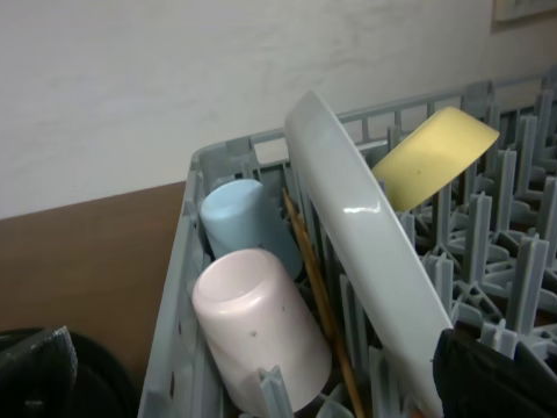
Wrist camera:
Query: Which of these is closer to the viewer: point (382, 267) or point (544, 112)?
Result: point (382, 267)
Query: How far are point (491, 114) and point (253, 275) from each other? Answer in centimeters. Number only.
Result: 35.6
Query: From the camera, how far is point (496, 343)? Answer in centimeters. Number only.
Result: 17.7
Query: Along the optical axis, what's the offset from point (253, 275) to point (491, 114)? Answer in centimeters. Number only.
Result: 21.3
